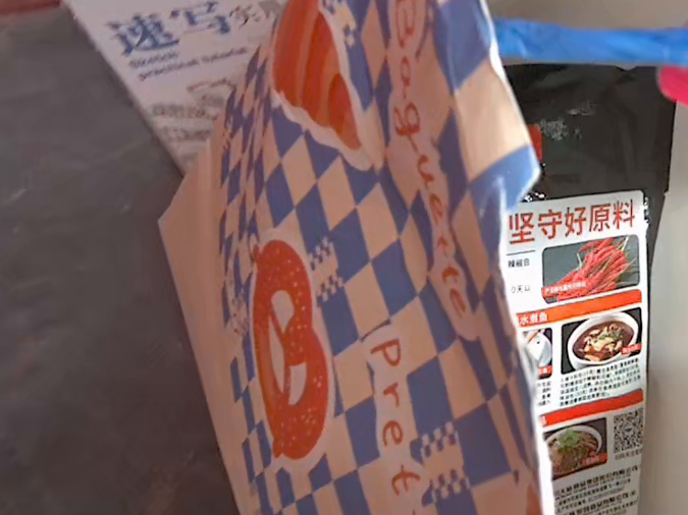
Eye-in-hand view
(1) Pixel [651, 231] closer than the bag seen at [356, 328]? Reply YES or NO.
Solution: NO
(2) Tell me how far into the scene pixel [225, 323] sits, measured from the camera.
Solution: 20.8 centimetres
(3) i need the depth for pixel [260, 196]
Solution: 17.8 centimetres
